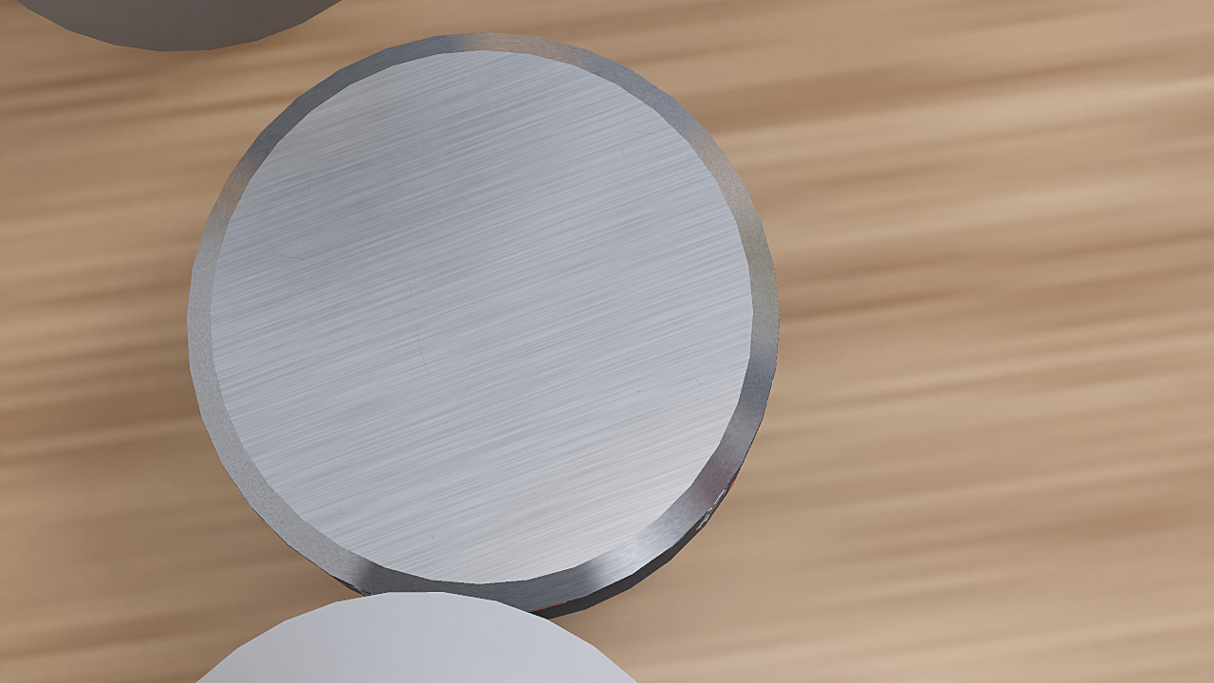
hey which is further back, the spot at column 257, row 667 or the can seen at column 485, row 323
The can seen at column 485, row 323.
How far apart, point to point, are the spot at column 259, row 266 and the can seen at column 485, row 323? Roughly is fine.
Roughly 3 cm.
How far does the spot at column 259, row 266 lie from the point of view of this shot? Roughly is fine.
Roughly 35 cm.
